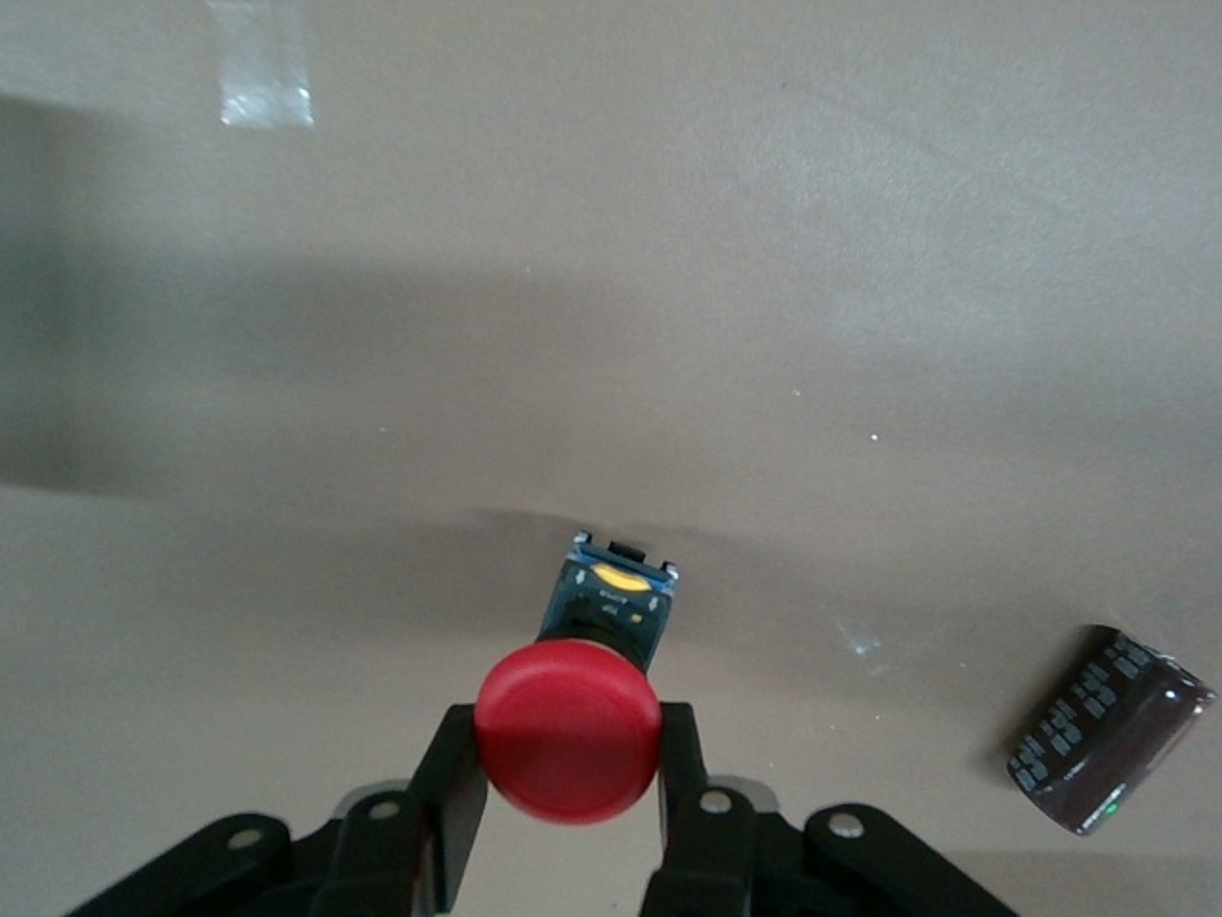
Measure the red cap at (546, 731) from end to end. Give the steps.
True size: about 3.7 cm
Endpoints: (476, 731), (659, 731)
Apparent size = 659 - 476 = 183 px
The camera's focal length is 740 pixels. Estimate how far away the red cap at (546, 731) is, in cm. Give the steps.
Depth = focal length * true size / apparent size = 740 * 3.7 / 183 = 15.0 cm
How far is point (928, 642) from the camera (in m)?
0.248
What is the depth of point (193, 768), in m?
0.261
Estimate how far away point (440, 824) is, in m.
0.123
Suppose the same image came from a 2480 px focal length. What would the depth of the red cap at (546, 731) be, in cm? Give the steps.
Depth = focal length * true size / apparent size = 2480 * 3.7 / 183 = 50.1 cm
